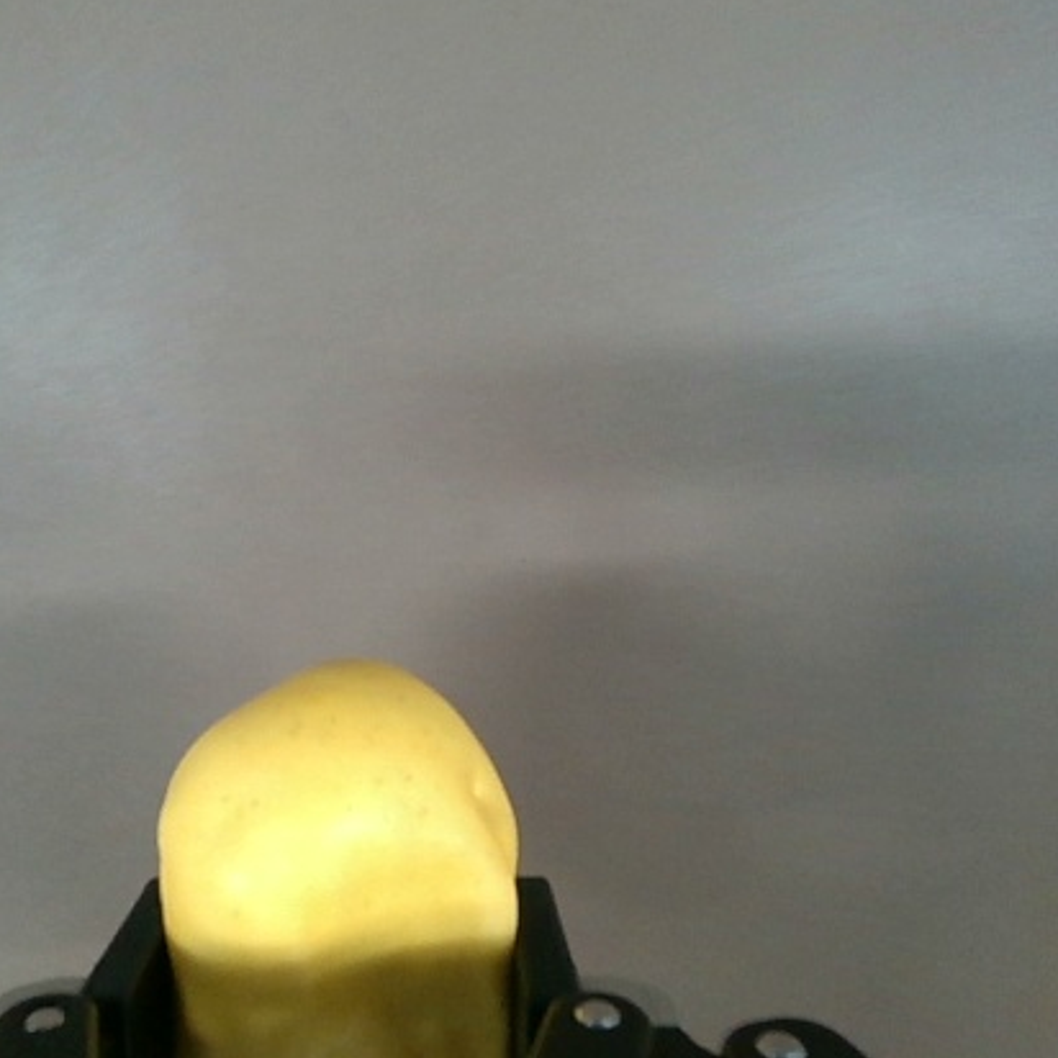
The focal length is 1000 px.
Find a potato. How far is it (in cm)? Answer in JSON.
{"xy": [337, 828], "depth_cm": 12.6}
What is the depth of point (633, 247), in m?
0.232
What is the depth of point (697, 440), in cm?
24.1
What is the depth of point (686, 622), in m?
0.251
